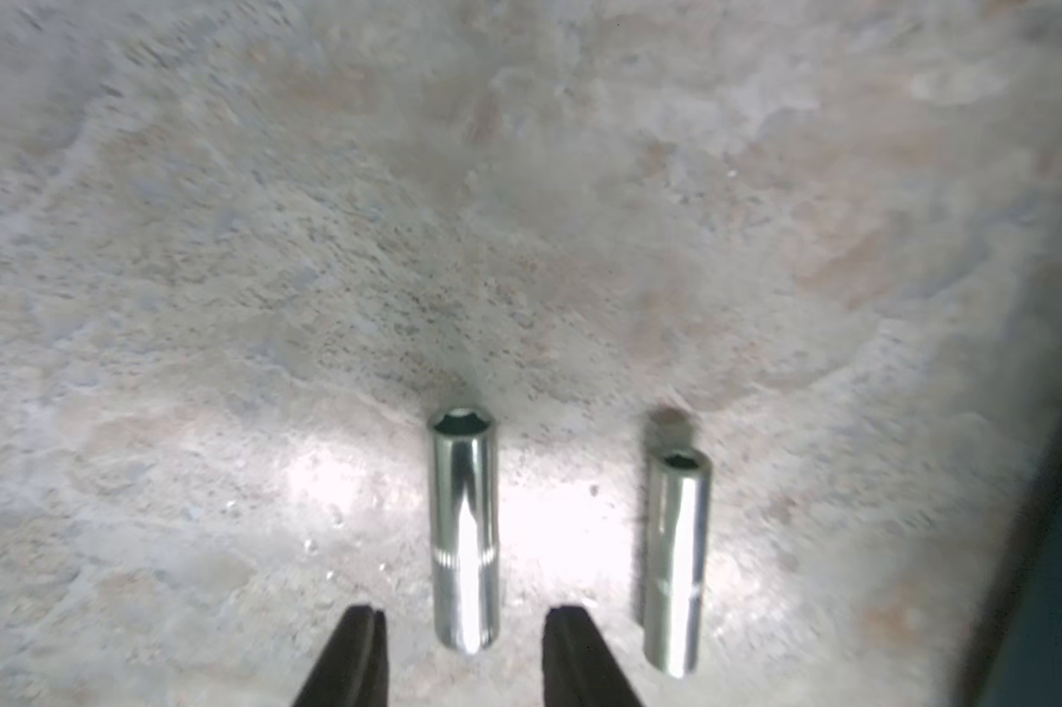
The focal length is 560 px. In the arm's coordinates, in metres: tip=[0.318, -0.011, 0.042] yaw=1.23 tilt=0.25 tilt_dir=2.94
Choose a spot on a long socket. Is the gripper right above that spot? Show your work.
Long socket: pixel (464, 528)
Spot straight below the gripper: (470, 532)
Gap right in the picture ≈ -0.001 m
Gap up in the picture ≈ 0.001 m
Picture right, in the arm's axes = (cos(yaw), sin(yaw)) = (cos(1.23), sin(1.23)) = (0.334, 0.942)
Picture up, in the arm's axes = (-sin(yaw), cos(yaw)) = (-0.942, 0.334)
Move = gap right × picture right + gap up × picture up = -0.001 × (0.334, 0.942) + 0.001 × (-0.942, 0.334) = (-0.001, -0.001) m
New position = tip + move = (0.318, -0.011) + (-0.001, -0.001) = (0.317, -0.012) m
Length of the move = √((-0.001)² + (-0.001)²) = 0.001 m
Lined up (within 0.02 m)? 0.001 < 0.02, so yes
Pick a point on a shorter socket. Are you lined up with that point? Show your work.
Shorter socket: pixel (676, 562)
Spot straight below the gripper: (470, 532)
Gap right in the picture ≈ 0.043 m
Gap up in the picture ≈ -0.003 m
Picture right, in the arm's axes = (cos(yaw), sin(yaw)) = (cos(1.23), sin(1.23)) = (0.334, 0.942)
Picture up, in the arm's axes = (-sin(yaw), cos(yaw)) = (-0.942, 0.334)
Move = gap right × picture right + gap up × picture up = 0.043 × (0.334, 0.942) + (-0.003) × (-0.942, 0.334) = (0.017, 0.040) m
New position = tip + move = (0.318, -0.011) + (0.017, 0.040) = (0.335, 0.029) m
Length of the move = √(0.017² + 0.040²) = 0.043 m
Lined up (within 0.02 m)? 0.043 ≥ 0.02, so no
